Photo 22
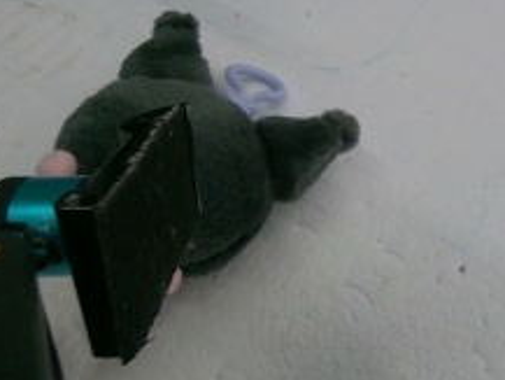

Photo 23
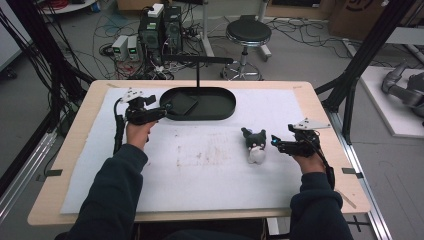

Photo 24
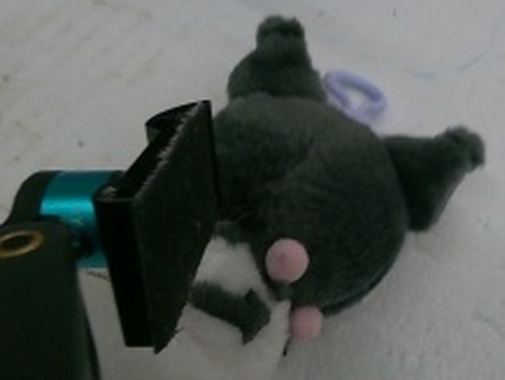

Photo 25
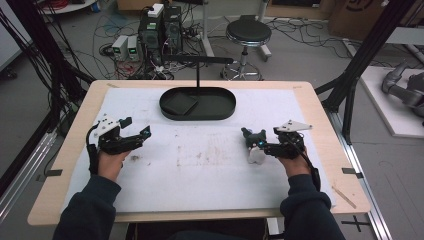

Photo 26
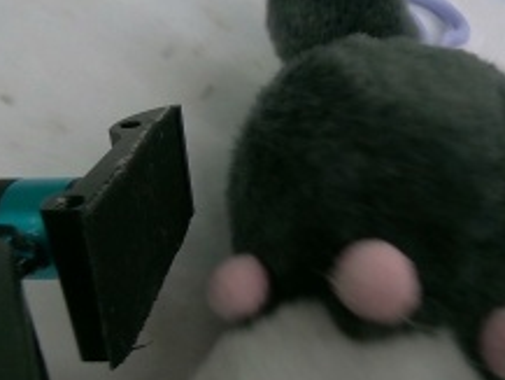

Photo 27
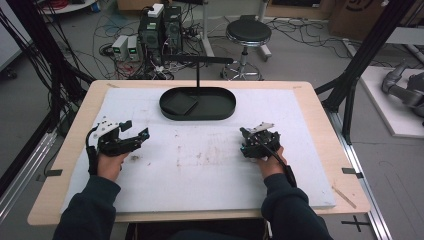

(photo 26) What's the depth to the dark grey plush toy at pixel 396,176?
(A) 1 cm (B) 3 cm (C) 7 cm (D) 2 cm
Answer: C
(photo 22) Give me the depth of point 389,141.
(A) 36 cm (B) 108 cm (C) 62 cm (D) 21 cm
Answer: D
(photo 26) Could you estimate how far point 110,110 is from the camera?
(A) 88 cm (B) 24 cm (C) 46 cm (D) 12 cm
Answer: D
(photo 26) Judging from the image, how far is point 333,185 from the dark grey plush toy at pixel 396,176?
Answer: 1 cm
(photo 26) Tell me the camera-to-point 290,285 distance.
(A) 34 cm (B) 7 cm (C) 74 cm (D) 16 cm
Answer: B
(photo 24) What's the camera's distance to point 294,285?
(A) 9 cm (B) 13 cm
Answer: B
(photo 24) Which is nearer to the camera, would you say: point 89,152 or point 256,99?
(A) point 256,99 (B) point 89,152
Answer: A
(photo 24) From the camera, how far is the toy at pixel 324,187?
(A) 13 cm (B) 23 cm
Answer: A
